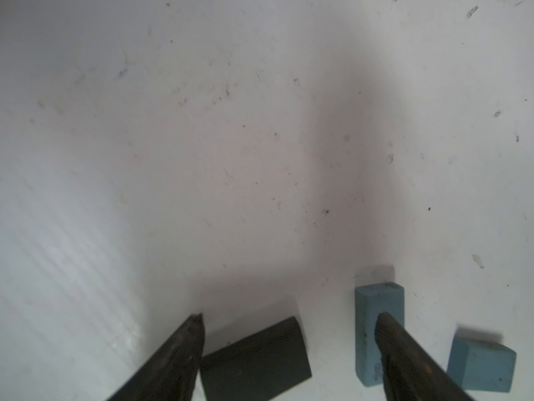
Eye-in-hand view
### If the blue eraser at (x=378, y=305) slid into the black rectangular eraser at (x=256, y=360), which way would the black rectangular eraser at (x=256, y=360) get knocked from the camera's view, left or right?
left

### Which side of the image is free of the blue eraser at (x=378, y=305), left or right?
left

